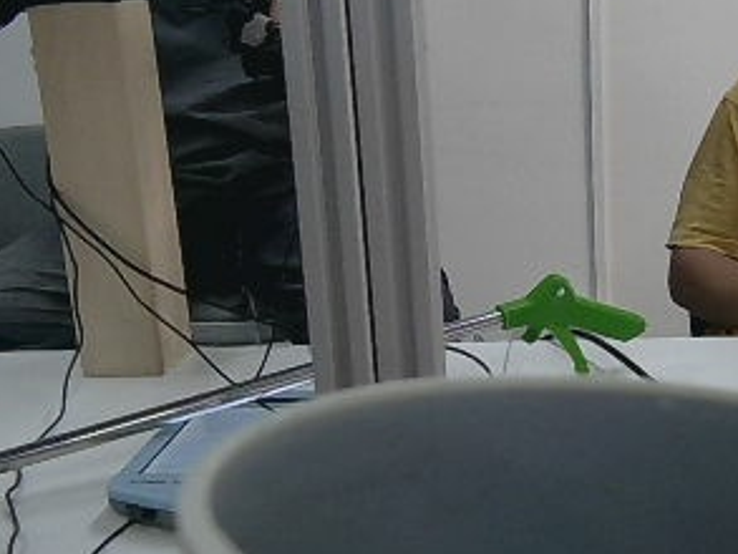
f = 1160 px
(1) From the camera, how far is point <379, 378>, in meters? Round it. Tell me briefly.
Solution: Maybe 0.6 meters.
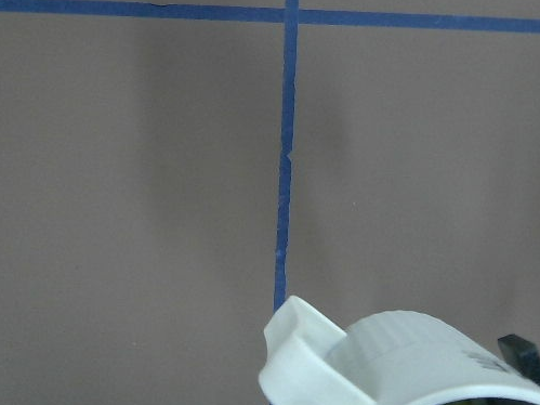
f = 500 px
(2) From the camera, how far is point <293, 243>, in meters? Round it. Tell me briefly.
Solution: Maybe 0.4 meters.
